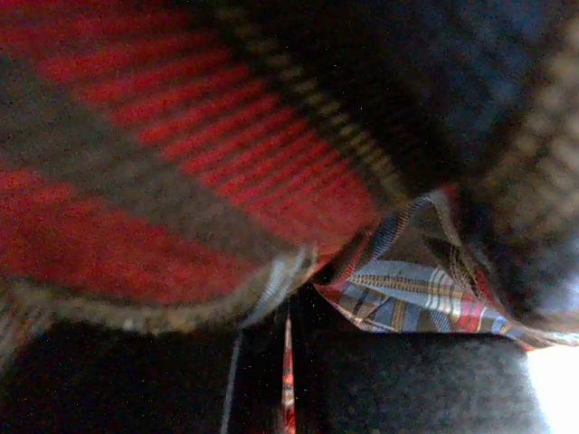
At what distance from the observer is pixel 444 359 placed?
0.033 meters

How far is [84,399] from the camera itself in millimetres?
31

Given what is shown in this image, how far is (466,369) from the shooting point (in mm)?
32

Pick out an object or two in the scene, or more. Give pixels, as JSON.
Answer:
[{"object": "plaid shirt", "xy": [181, 172]}]

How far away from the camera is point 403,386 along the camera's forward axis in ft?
0.106

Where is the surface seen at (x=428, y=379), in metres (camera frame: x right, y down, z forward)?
(0.012, 0.014, 0.032)

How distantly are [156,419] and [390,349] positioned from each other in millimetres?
22

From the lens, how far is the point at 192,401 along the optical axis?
37 mm

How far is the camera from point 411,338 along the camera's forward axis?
3.5 centimetres

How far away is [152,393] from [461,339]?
0.029 meters

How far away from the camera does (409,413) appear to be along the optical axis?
0.099 ft

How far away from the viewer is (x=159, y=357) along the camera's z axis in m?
0.033

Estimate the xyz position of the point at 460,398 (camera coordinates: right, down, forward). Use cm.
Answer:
(1.5, 1.5, 3.0)
